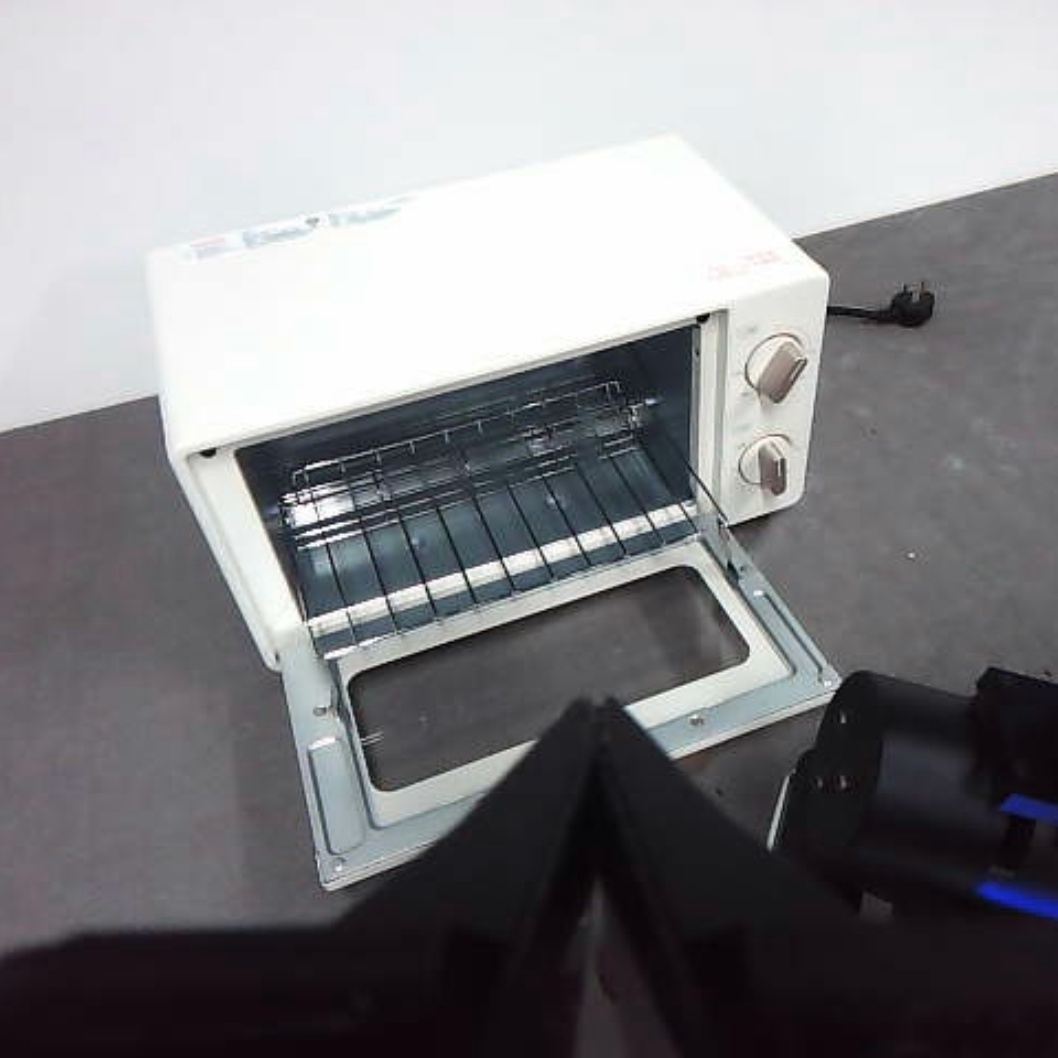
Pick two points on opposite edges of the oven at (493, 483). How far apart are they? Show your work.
Real span ~ 35.6 cm
Edges: (225, 580), (818, 367)
Apparent span = sqrt((818 - 225)**2 + (580 - 367)**2) = 630 px
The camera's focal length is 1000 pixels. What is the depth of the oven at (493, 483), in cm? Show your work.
Distance = focal length * real span / apparent span = 1000 * 35.6 / 630 = 56.5 cm
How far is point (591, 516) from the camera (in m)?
0.668
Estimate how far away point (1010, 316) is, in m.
0.860
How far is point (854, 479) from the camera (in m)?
0.728
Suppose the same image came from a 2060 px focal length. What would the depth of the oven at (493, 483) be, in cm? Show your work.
Distance = focal length * real span / apparent span = 2060 * 35.6 / 630 = 116.4 cm
